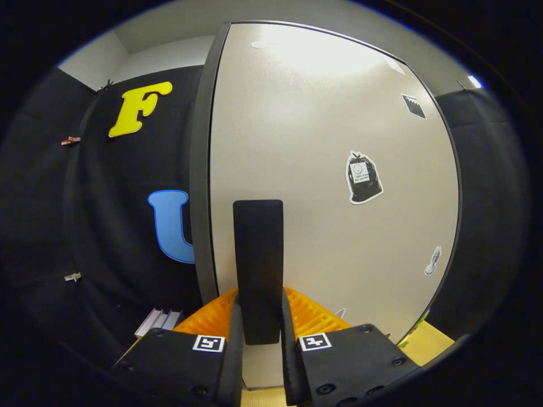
**Question:** Is the camera more than 7.3 cm away from the black upright bar handle @ <258, 249>? Write 1 for yes and 0 for no.
**Answer:** 1

**Question:** Work out how far the shoe cabinet door @ <326, 130> is from the camera's viewpoint.
**Answer:** 15.2 cm

**Question:** Quick one: depth of the spot at <304, 141>?
**Answer:** 15.0 cm

**Question:** The spot at <206, 195> closer than 20 cm to the lens? Write 1 for yes and 0 for no.
**Answer:** 1

**Question:** What depth does the camera see the spot at <199, 144> at?
**Answer:** 14.1 cm

**Question:** How far is the spot at <262, 100> from where the picture was taken?
**Answer:** 14.5 cm

